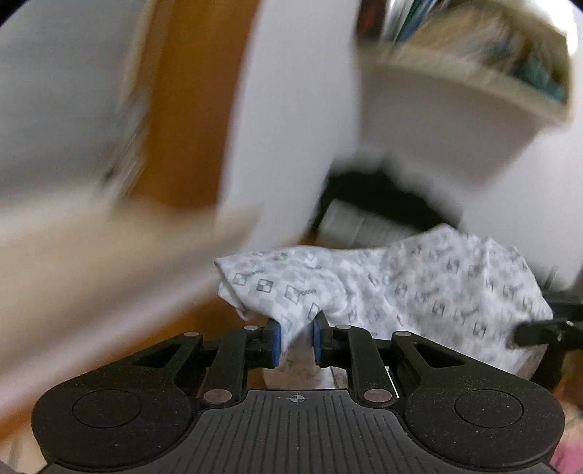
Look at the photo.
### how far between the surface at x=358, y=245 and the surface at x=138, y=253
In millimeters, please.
It's about 422 millimeters.

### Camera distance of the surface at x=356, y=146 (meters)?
About 0.714 meters from the camera.

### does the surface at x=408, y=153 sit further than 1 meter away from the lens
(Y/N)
N

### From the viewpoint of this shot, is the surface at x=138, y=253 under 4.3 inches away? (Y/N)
N

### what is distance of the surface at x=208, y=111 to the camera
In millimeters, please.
232 millimeters or so.

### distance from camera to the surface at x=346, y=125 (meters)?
The depth is 0.603 meters.

